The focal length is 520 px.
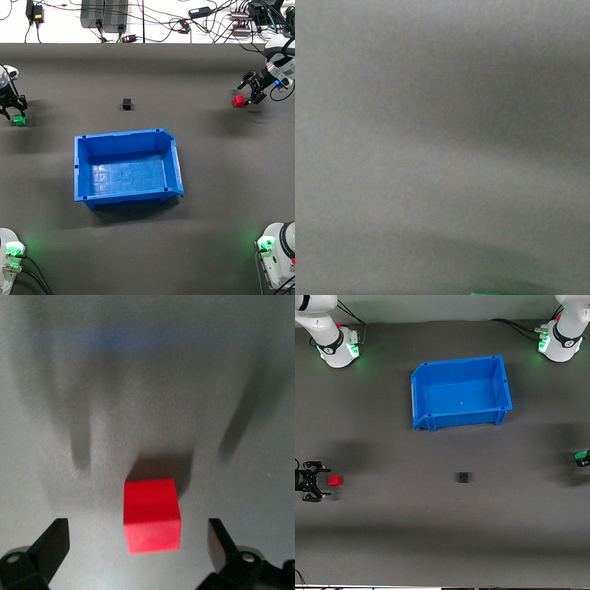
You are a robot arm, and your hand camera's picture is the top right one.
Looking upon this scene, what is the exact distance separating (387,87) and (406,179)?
0.03 metres

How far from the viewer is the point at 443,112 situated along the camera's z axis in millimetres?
143

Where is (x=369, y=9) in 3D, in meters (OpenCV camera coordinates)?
(-0.018, -0.035, 0.138)

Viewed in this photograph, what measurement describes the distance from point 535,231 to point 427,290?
0.04 metres

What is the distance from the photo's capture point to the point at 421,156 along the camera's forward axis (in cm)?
14.9

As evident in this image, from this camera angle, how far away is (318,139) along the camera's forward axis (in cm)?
15.3

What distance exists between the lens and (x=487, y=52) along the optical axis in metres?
0.14

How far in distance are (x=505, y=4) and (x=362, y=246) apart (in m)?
0.08

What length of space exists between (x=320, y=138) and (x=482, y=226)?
0.05m

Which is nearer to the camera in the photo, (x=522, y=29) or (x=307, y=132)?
(x=522, y=29)

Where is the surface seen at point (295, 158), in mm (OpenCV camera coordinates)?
(-41, 3, 156)

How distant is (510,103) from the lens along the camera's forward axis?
13.9cm

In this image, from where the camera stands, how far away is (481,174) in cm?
14.8

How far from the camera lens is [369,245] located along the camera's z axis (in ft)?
0.53

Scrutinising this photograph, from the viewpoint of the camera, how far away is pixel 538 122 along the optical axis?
0.458 feet

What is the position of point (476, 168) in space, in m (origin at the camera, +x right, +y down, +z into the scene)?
(0.010, 0.006, 0.148)

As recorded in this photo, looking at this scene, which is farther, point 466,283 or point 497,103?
point 466,283

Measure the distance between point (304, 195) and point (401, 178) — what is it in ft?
0.10

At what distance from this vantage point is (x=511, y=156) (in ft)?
0.47
